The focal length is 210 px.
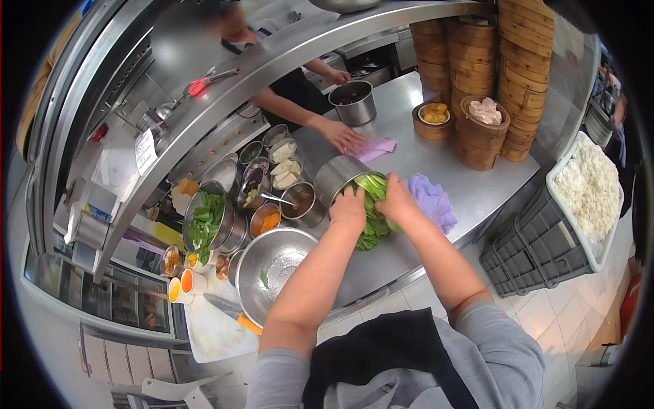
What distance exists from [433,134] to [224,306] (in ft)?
2.98

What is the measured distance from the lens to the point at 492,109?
381mm

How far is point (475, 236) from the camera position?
106.3cm

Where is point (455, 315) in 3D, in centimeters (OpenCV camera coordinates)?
(22.8, 18.5, 29.4)

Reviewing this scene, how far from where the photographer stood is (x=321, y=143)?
83.0cm

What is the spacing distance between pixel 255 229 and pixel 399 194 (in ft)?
1.53

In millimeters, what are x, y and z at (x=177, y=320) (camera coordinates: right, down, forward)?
(-1263, 899, 1232)

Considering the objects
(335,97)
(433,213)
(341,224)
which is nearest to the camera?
(341,224)

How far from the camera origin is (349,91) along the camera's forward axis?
30.54 inches

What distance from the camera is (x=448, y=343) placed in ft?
0.65

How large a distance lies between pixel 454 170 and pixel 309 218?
0.49 meters

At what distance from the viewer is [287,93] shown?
0.87 metres

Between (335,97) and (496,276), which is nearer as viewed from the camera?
(335,97)

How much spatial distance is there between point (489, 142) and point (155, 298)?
234.3cm

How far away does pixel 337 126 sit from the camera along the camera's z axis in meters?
0.69

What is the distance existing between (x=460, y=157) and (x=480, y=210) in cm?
19.9

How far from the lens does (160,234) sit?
0.72 m

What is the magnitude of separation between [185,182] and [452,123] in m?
0.98

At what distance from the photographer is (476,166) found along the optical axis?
0.51m

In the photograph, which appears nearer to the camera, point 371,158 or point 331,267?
point 331,267

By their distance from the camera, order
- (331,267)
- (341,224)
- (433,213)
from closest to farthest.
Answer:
(331,267), (341,224), (433,213)

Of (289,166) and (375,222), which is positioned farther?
(289,166)

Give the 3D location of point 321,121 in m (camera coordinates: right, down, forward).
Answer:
(-0.027, -0.323, 0.696)
